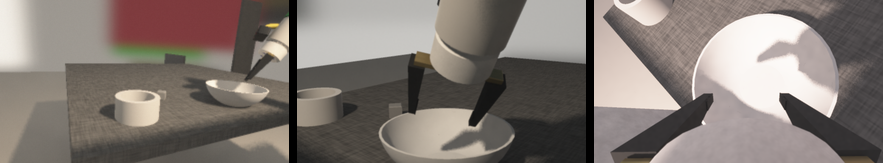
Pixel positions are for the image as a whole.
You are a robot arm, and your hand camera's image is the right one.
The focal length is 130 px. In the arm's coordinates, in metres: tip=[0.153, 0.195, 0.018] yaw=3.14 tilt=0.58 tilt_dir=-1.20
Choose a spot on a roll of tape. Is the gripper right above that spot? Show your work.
Roll of tape: at (648, 2)
Going straight down, the gripper lands at: (757, 103)
Offset right in the image ~ -0.201 m
Offset up in the image ~ 0.196 m
Image right, in the arm's axes = (cos(yaw), sin(yaw)) = (cos(3.14), sin(3.14)) = (-1.000, 0.002)
Image up, in the arm's axes = (-sin(yaw), cos(yaw)) = (-0.002, -1.000)
Move = offset right * image right + offset up * image up = -0.201 * (-1.000, 0.002) + 0.196 * (-0.002, -1.000) = (0.201, -0.196) m
Target = tip + move = (0.153, 0.195) + (0.201, -0.196) = (0.354, -0.001) m
Distance to move = sqrt(0.201**2 + (-0.196)**2) = 0.281 m
Lined up (within 0.02 m)? 0.281 >= 0.02, so no
